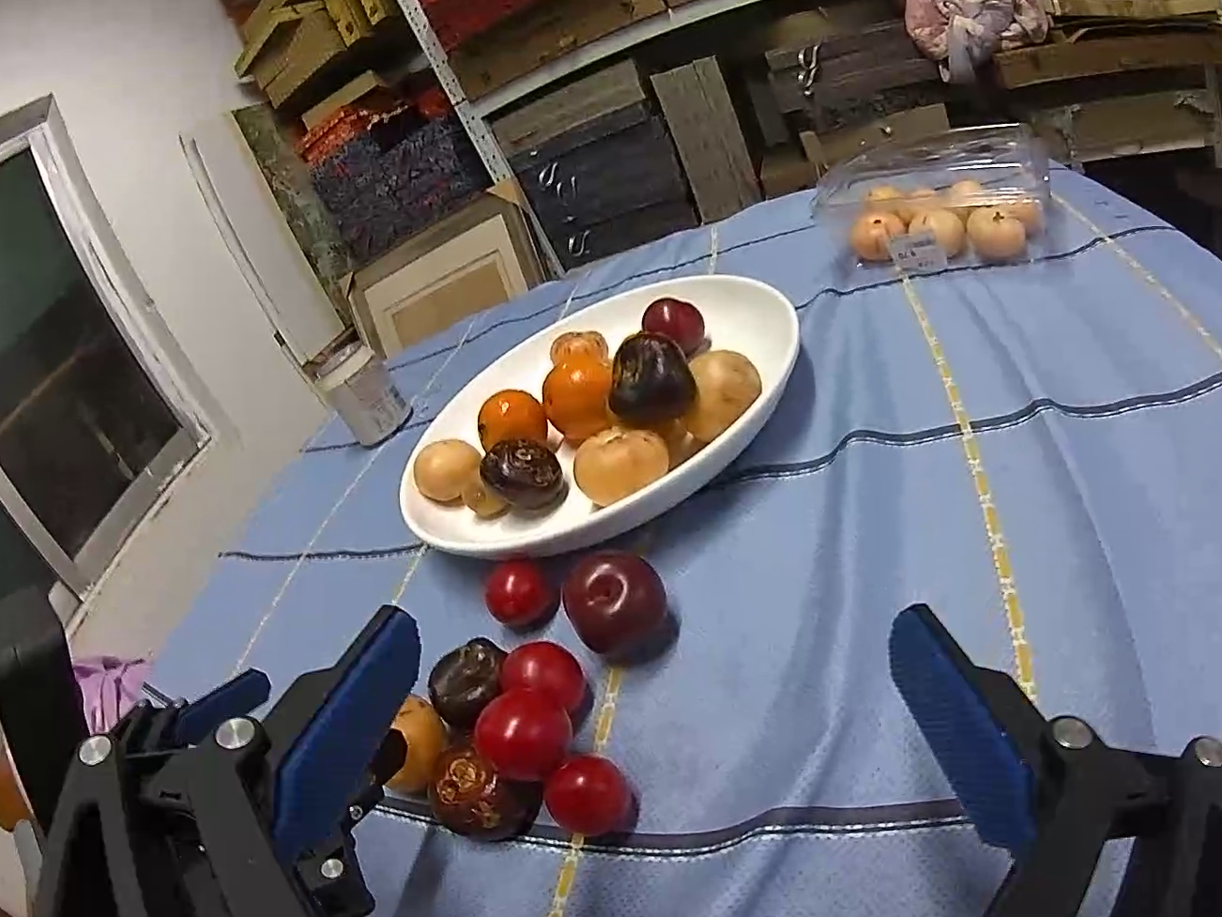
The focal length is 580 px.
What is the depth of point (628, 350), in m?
0.27
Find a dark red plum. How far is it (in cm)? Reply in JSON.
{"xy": [616, 599], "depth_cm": 20.2}
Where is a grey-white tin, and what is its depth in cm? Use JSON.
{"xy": [366, 390], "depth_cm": 49.4}
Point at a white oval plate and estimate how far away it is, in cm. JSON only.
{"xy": [778, 301], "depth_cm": 32.4}
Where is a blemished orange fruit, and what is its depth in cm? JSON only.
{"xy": [418, 743], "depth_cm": 18.5}
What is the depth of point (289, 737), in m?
0.06
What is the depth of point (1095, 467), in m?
0.18
